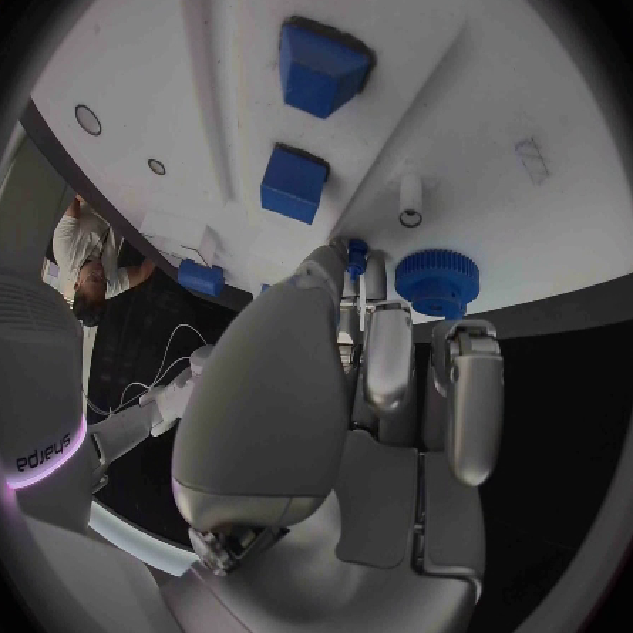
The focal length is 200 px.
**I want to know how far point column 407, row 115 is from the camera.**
~4.4 centimeters

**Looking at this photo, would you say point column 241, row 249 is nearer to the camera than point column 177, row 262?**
Yes

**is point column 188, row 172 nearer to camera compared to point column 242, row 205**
Yes

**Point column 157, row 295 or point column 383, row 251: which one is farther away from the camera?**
Point column 157, row 295

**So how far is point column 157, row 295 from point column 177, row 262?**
~101.4 centimeters

